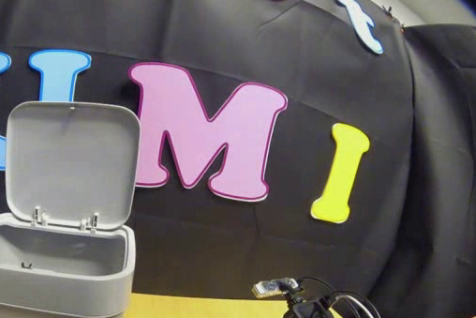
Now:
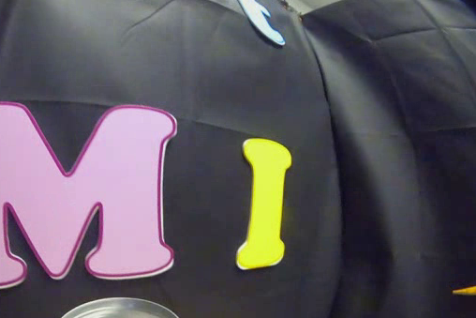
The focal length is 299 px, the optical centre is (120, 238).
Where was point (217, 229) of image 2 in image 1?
[302, 182]
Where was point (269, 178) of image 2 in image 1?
[348, 156]
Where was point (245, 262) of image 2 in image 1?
[316, 213]
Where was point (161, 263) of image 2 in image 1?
[258, 194]
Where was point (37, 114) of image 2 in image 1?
[193, 77]
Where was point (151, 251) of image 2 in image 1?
[253, 184]
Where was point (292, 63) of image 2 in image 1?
[387, 69]
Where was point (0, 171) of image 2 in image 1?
[165, 109]
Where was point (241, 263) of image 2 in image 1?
[314, 212]
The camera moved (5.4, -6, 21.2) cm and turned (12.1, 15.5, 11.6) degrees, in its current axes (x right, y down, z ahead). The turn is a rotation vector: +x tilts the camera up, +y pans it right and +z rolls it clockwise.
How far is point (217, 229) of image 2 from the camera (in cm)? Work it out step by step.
Same point in image 1: (302, 182)
Lens distortion: too large to triangulate
Estimated depth ~ 51.4 cm
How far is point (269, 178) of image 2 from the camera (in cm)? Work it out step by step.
Same point in image 1: (348, 156)
Lens distortion: too large to triangulate
Estimated depth ~ 52.8 cm
